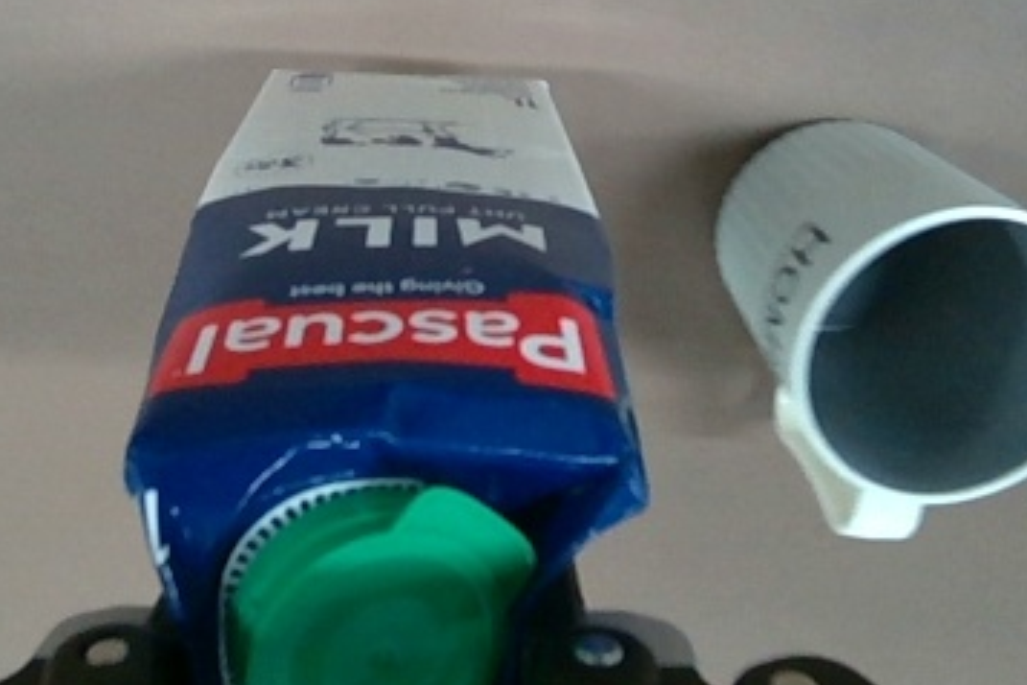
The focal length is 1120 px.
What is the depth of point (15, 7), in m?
0.342
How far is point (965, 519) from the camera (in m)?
0.399
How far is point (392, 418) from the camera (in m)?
0.125
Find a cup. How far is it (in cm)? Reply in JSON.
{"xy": [936, 323], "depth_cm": 34.6}
